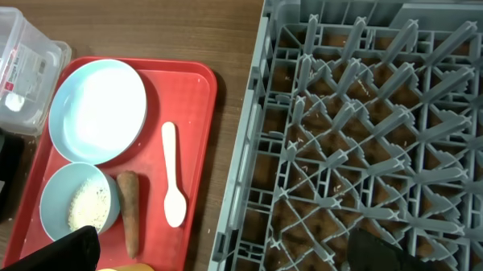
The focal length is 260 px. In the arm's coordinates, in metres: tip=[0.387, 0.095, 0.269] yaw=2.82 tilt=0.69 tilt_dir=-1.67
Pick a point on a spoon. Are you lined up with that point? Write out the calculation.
Spoon: pixel (174, 198)
Spot straight below the gripper: (259, 216)
Error right in the picture ≈ -0.122 m
Error up in the picture ≈ 0.024 m
Picture right, in the arm's axes = (cos(yaw), sin(yaw)) = (cos(2.82), sin(2.82)) = (-0.949, 0.316)
Picture up, in the arm's axes = (-sin(yaw), cos(yaw)) = (-0.316, -0.949)
Move = error right × picture right + error up × picture up = -0.122 × (-0.949, 0.316) + 0.024 × (-0.316, -0.949) = (0.108, -0.061) m
Target = tip + move = (0.387, 0.095) + (0.108, -0.061) = (0.495, 0.034) m
Distance to move = √(0.108² + (-0.061)²) = 0.124 m
Lined up (within 0.02 m)? 0.124 ≥ 0.02, so no
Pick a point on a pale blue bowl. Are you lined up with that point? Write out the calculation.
Pale blue bowl: pixel (72, 175)
Spot straight below the gripper: (259, 216)
Error right in the picture ≈ -0.288 m
Error up in the picture ≈ 0.058 m
Picture right, in the arm's axes = (cos(yaw), sin(yaw)) = (cos(2.82), sin(2.82)) = (-0.949, 0.316)
Picture up, in the arm's axes = (-sin(yaw), cos(yaw)) = (-0.316, -0.949)
Move = error right × picture right + error up × picture up = -0.288 × (-0.949, 0.316) + 0.058 × (-0.316, -0.949) = (0.255, -0.146) m
Target = tip + move = (0.387, 0.095) + (0.255, -0.146) = (0.642, -0.051) m
Distance to move = √(0.255² + (-0.146)²) = 0.294 m
Lined up (within 0.02 m)? 0.294 ≥ 0.02, so no
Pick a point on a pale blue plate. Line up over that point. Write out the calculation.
Pale blue plate: pixel (97, 116)
Spot straight below the gripper: (259, 216)
Error right in the picture ≈ -0.272 m
Error up in the picture ≈ 0.162 m
Picture right, in the arm's axes = (cos(yaw), sin(yaw)) = (cos(2.82), sin(2.82)) = (-0.949, 0.316)
Picture up, in the arm's axes = (-sin(yaw), cos(yaw)) = (-0.316, -0.949)
Move = error right × picture right + error up × picture up = -0.272 × (-0.949, 0.316) + 0.162 × (-0.316, -0.949) = (0.207, -0.240) m
Target = tip + move = (0.387, 0.095) + (0.207, -0.240) = (0.594, -0.145) m
Distance to move = √(0.207² + (-0.240)²) = 0.317 m
Lined up already (within 0.02 m)? 0.317 ≥ 0.02, so no
